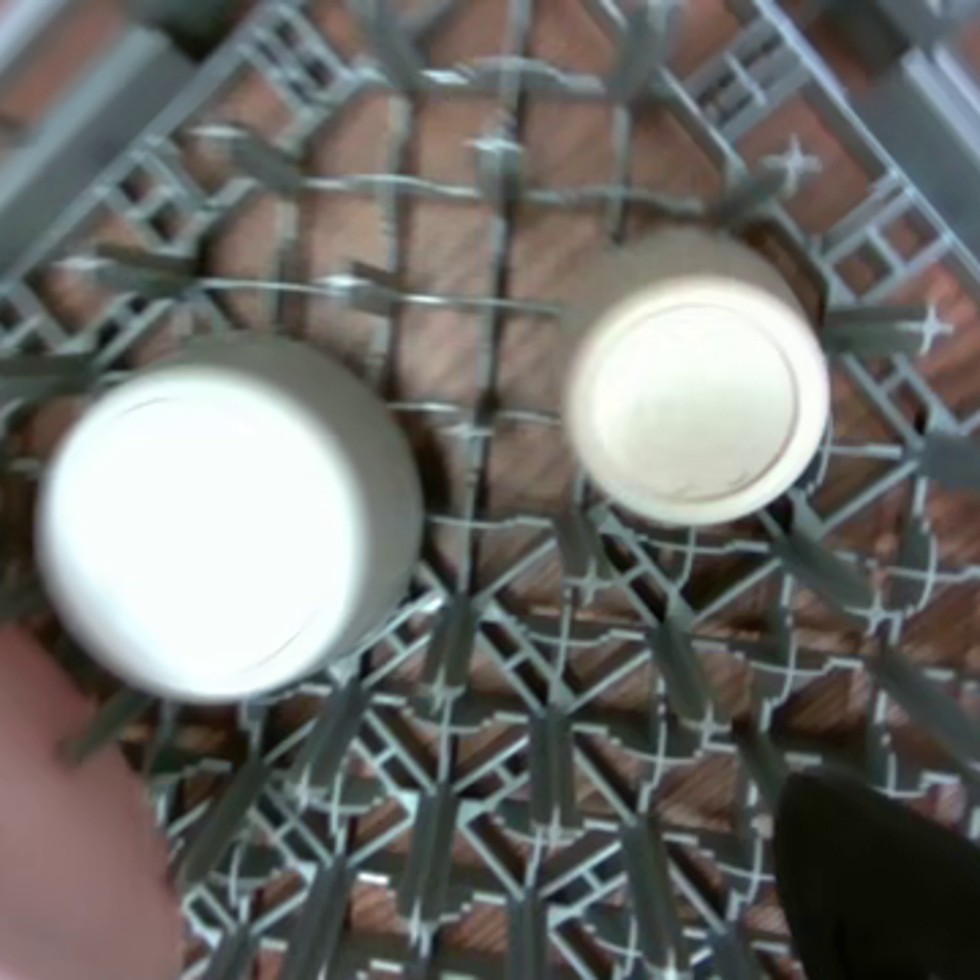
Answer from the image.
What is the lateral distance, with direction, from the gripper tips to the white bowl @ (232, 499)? Left: 42 millimeters
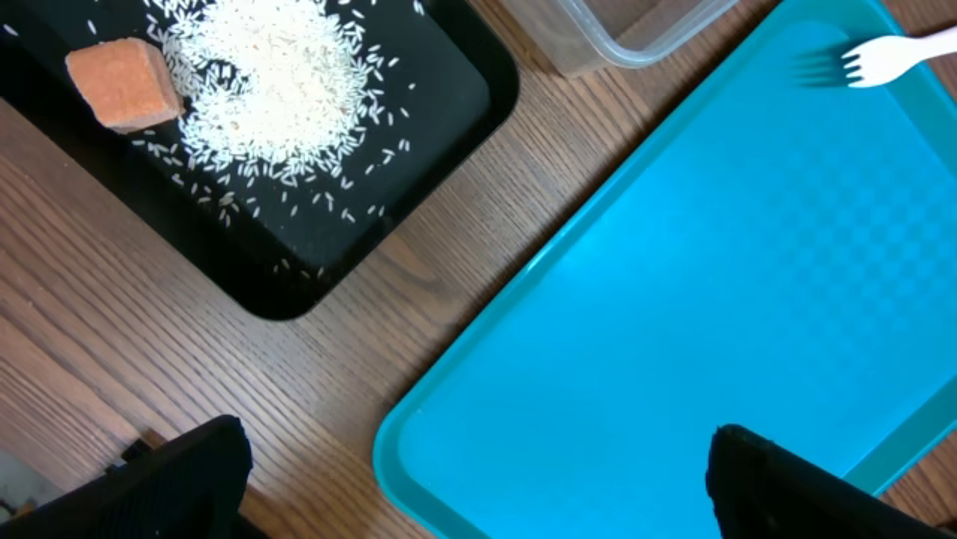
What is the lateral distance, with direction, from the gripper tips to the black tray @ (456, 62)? Left: 13 millimeters
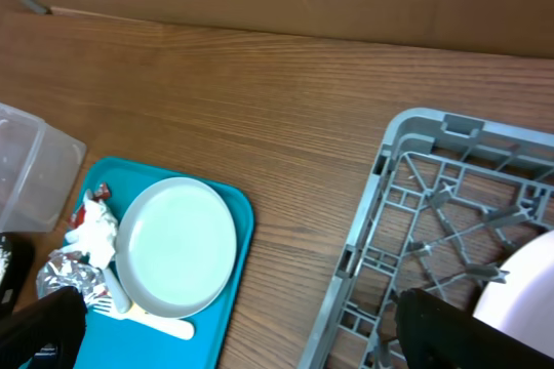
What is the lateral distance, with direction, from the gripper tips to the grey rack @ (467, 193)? Right: 237 millimeters
